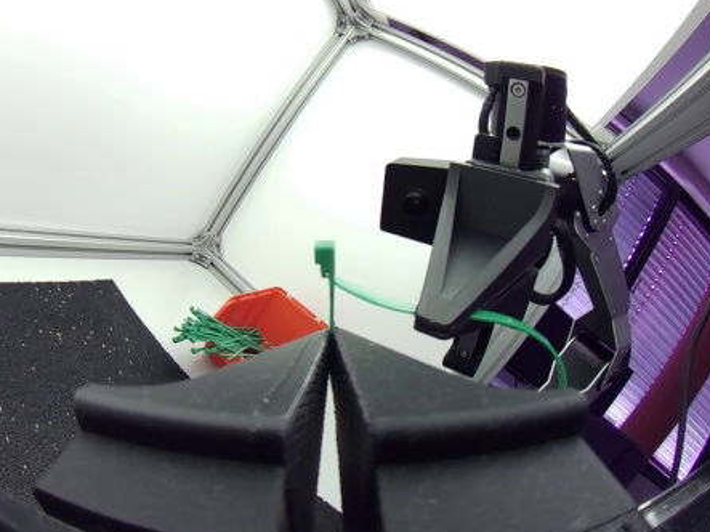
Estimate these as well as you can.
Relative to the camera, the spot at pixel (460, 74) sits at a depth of seventy-three centimetres.
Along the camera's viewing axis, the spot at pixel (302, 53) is seventy-seven centimetres out.
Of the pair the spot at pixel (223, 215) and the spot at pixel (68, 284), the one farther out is the spot at pixel (223, 215).
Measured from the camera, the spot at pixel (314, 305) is eighty-six centimetres away.
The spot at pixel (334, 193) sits eighty-four centimetres from the camera.
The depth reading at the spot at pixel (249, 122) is eighty centimetres.
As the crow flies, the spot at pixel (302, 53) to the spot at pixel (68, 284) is seventy-two centimetres.
